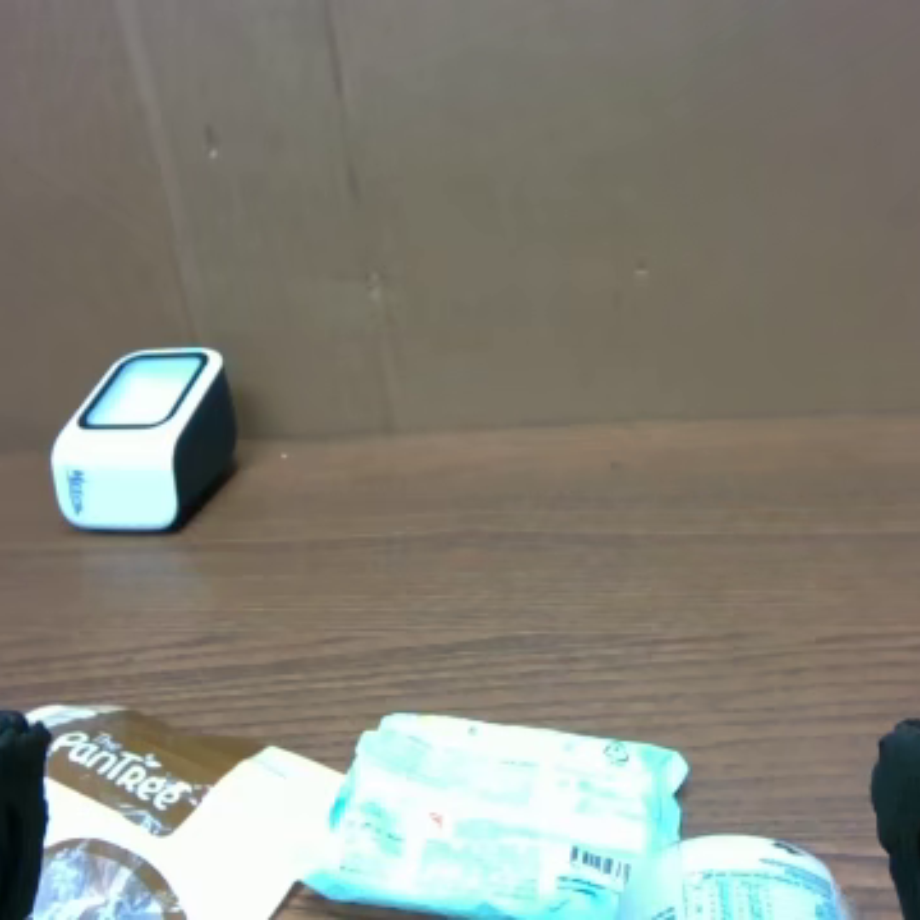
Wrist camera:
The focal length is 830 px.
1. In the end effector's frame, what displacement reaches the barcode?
right 3.2 centimetres / down 15.7 centimetres / forward 11.7 centimetres
